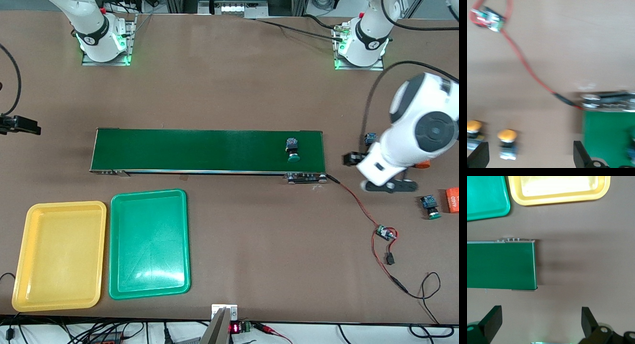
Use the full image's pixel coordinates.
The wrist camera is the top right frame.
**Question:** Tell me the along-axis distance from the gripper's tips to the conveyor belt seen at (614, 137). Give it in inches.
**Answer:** 5.3

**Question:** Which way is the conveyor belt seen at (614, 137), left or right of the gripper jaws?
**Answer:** right

